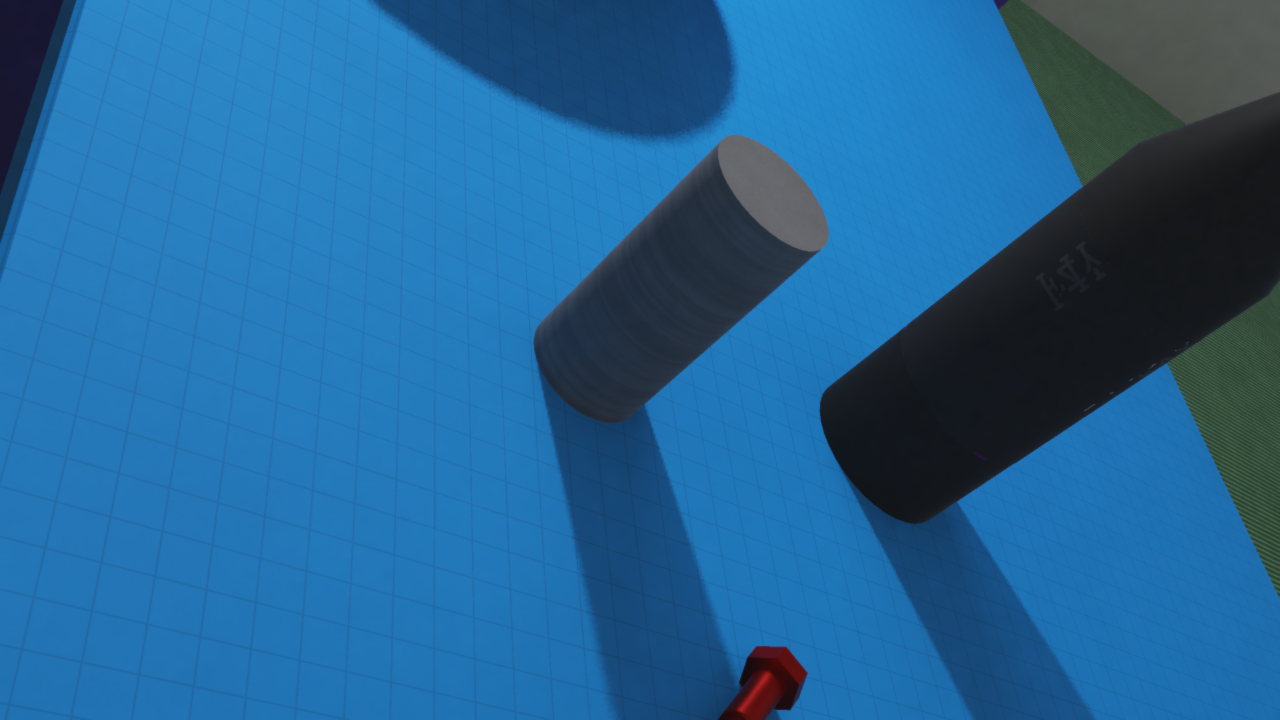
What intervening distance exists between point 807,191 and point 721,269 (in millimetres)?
39

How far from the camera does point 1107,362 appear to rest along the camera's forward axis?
397mm

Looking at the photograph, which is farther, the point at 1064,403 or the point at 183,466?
the point at 1064,403

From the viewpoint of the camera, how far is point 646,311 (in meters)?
0.350

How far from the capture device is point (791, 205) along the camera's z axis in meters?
0.345

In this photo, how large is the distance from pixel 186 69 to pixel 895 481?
0.258 meters

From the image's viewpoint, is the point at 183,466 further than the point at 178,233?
No

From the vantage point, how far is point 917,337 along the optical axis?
0.434 m

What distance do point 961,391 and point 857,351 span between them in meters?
0.091

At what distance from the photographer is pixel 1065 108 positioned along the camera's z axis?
335.3cm

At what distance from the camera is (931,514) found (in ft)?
1.495

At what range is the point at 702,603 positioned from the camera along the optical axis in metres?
0.361

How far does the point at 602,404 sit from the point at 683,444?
3.8cm

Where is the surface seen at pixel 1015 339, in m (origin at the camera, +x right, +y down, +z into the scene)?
(0.117, -0.006, 0.405)

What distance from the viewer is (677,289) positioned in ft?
1.128

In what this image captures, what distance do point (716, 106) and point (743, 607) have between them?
0.838 feet

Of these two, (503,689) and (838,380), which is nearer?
(503,689)

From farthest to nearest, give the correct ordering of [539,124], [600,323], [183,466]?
[539,124] → [600,323] → [183,466]

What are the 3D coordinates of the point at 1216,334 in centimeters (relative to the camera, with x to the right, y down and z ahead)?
(135.2, -6.0, 303.8)

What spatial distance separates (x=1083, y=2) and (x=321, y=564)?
389.3 cm

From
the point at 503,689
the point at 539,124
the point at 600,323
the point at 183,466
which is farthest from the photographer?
the point at 539,124

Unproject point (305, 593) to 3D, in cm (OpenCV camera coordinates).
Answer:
(-7.2, 5.0, 28.0)

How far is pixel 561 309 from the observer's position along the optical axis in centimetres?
37.4
